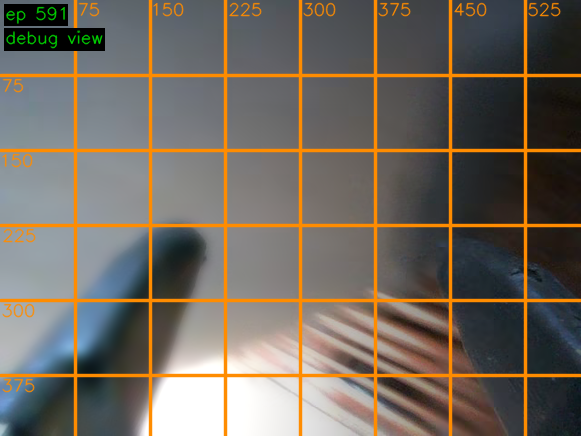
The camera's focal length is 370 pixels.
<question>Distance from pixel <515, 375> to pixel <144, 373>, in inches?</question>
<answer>about 2.9 in</answer>
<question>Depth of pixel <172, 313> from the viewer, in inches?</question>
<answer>about 3.3 in</answer>
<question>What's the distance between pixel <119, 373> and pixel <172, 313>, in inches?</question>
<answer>about 1.0 in</answer>
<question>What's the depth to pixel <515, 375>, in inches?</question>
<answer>about 2.9 in</answer>
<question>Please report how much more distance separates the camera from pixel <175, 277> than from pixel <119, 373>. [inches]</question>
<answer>about 1.1 in</answer>
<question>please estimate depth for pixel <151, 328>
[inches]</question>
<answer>about 2.9 in</answer>
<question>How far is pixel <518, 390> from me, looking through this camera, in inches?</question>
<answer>about 2.8 in</answer>
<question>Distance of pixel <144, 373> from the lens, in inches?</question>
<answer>about 2.8 in</answer>
